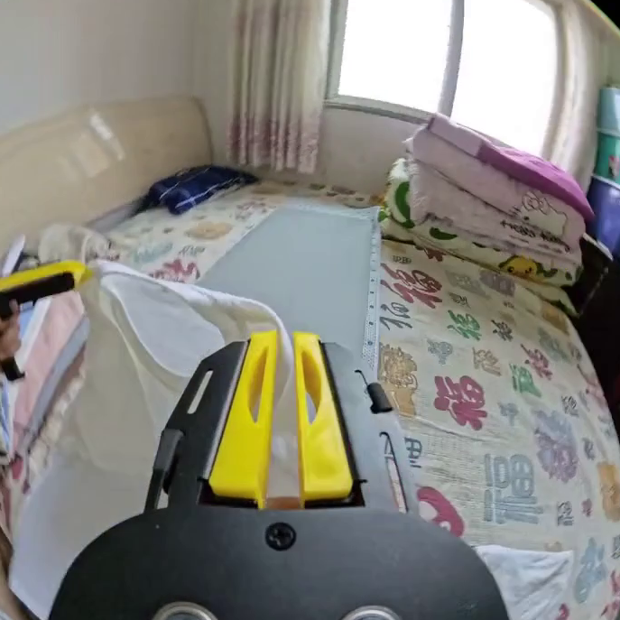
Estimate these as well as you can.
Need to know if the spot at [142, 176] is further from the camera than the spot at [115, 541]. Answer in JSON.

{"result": true}

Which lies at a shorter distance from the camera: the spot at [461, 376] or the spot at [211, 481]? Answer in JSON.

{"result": "spot at [211, 481]"}

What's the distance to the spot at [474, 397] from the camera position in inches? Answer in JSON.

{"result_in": 20.5}

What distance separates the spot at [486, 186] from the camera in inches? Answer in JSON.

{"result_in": 33.1}

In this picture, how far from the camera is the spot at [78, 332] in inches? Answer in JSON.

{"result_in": 18.7}

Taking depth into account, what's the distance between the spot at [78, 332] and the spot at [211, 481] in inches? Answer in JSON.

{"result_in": 27.6}

